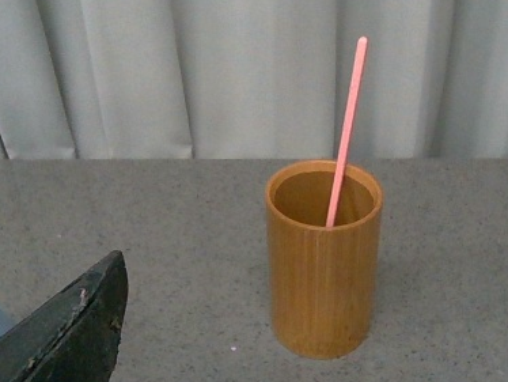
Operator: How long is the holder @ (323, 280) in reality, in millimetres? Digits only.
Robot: 149
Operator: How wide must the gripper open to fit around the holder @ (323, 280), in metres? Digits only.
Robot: 0.076
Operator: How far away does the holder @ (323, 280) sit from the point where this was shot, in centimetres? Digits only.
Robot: 36.7
